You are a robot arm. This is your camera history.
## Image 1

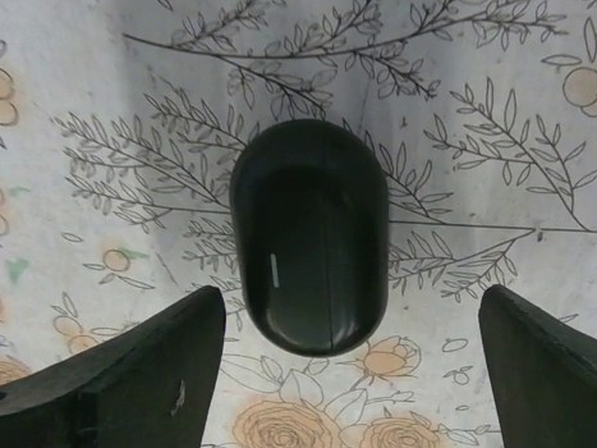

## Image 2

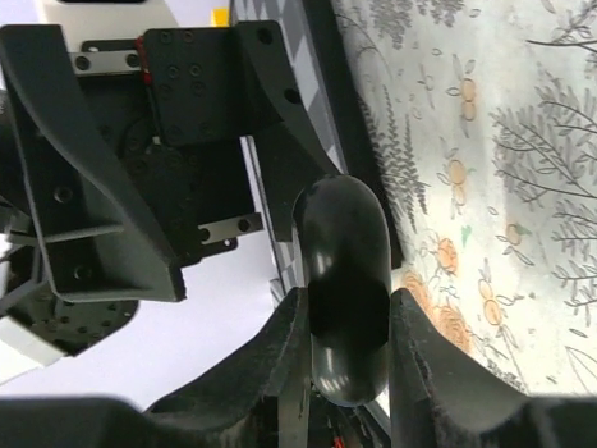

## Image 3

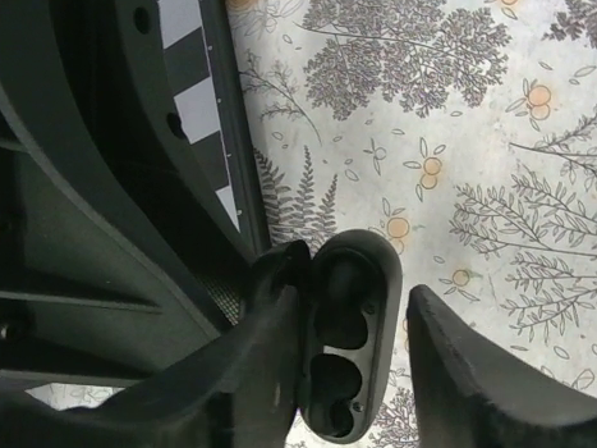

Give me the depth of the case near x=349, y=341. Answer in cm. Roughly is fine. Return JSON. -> {"value_cm": 15}
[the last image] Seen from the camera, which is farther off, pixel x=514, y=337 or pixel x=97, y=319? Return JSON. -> {"value": "pixel x=514, y=337"}
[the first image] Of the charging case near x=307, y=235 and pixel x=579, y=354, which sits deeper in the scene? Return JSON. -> {"value": "charging case near x=307, y=235"}
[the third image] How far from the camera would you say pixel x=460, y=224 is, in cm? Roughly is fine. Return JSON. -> {"value_cm": 27}
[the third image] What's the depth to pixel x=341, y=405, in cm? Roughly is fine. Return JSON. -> {"value_cm": 16}
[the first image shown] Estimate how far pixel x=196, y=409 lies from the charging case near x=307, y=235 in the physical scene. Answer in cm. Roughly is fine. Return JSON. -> {"value_cm": 5}
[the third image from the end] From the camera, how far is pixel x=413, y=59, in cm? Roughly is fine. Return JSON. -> {"value_cm": 13}
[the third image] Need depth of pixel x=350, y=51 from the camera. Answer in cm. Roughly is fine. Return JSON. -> {"value_cm": 31}
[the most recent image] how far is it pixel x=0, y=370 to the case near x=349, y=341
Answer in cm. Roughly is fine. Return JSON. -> {"value_cm": 9}
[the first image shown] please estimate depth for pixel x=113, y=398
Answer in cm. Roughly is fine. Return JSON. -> {"value_cm": 9}
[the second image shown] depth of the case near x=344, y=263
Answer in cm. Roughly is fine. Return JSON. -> {"value_cm": 14}
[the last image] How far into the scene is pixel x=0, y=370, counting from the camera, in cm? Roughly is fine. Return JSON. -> {"value_cm": 15}
